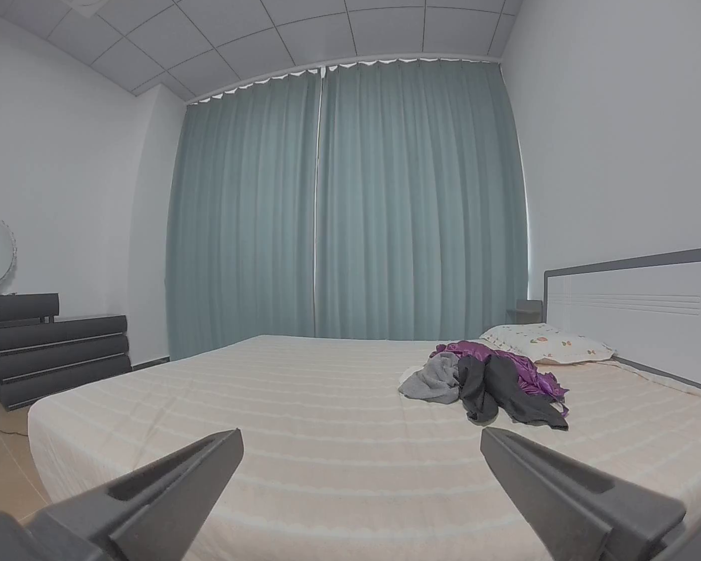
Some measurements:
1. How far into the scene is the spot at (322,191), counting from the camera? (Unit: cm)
Approximately 209 centimeters.
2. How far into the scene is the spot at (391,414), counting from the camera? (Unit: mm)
Approximately 574 millimeters.
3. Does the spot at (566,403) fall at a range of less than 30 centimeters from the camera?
No.
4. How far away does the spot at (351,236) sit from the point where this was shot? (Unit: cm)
Approximately 204 centimeters.
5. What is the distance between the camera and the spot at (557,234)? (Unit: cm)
Approximately 136 centimeters.
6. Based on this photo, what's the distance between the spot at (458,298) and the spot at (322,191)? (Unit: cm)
Approximately 137 centimeters.
